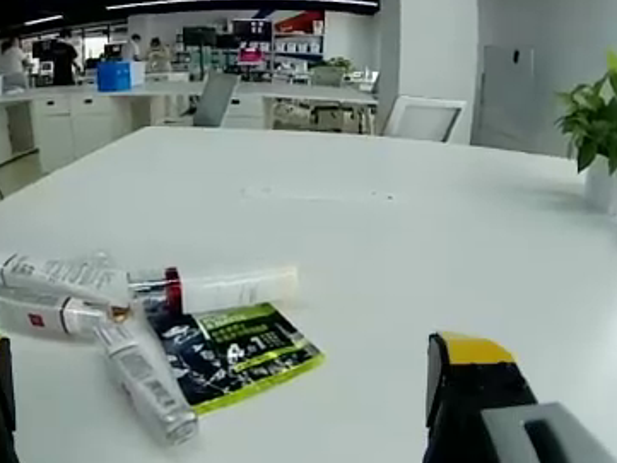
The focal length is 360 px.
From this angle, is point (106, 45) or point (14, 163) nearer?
point (14, 163)

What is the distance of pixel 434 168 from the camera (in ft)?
2.852

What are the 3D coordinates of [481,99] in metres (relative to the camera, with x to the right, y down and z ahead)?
(1.779, -1.188, 3.109)

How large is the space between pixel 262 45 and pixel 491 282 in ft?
17.027

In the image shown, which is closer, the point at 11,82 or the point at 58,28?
the point at 11,82

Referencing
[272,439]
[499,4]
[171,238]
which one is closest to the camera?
[272,439]

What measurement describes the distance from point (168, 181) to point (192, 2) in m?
5.291

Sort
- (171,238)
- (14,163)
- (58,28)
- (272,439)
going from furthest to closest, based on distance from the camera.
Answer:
(58,28) → (14,163) → (171,238) → (272,439)

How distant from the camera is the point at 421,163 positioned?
896 millimetres

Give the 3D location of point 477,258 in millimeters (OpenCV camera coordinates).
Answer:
(239, 44, 465)

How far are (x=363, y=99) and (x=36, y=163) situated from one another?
3.130 meters

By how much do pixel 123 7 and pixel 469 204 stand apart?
227.05 inches

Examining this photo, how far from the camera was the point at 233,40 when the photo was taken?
472.1 cm

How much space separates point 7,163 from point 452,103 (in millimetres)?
3889

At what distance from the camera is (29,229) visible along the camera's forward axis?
0.413m

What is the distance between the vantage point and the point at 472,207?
63.9 cm

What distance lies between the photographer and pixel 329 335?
0.322 m

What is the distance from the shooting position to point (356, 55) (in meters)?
5.063

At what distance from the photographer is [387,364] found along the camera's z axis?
29.3 centimetres

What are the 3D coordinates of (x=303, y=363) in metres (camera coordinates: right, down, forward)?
(0.000, 0.108, 0.283)

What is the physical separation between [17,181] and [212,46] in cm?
362.8

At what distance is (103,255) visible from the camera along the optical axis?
1.282 feet

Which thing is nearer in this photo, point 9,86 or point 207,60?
point 9,86
